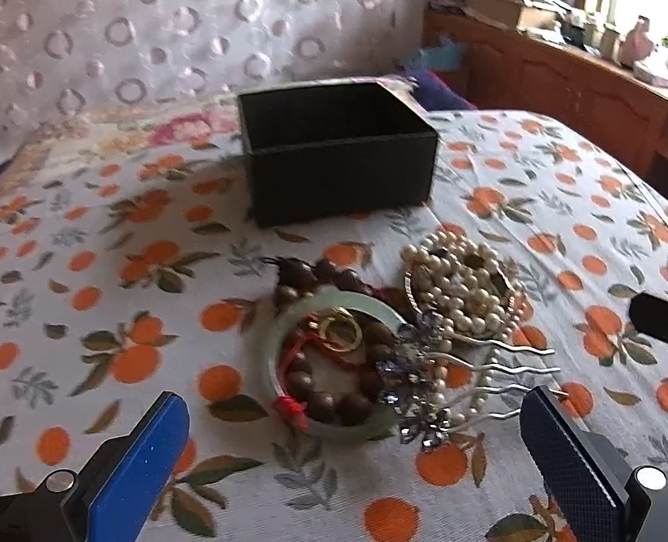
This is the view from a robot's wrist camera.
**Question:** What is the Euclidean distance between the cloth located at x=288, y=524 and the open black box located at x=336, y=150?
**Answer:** My estimate is 0.205 m.

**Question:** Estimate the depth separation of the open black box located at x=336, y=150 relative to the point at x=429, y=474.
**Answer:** Just about 0.096 m.

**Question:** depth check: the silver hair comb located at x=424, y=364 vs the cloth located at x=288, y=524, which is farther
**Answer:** I think the silver hair comb.

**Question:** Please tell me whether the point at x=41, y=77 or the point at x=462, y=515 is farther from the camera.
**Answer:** The point at x=41, y=77 is farther.

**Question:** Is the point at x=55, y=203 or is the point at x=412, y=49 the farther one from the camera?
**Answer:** The point at x=412, y=49 is deeper.

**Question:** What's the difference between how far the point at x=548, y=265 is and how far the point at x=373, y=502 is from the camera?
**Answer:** I'd say 0.104 m.

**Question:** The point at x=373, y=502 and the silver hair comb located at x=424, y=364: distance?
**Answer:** Somewhere around 0.062 m.

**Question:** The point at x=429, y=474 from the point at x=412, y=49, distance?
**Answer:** About 2.379 m, straight-line.

